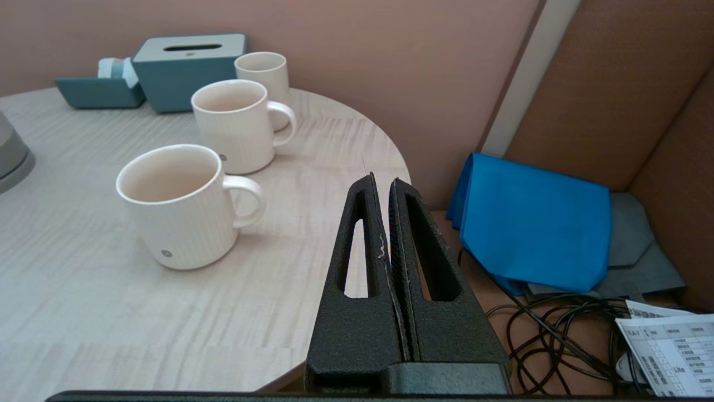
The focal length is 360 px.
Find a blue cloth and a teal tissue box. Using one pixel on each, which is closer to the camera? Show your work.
Blue cloth: pixel (529, 214), depth ≈ 70.1 cm
Teal tissue box: pixel (90, 92), depth ≈ 59.7 cm
Compare the depths: 59.7 < 70.1
Closer: teal tissue box
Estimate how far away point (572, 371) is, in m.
0.594
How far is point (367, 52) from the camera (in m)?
0.682
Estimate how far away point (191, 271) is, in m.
0.371
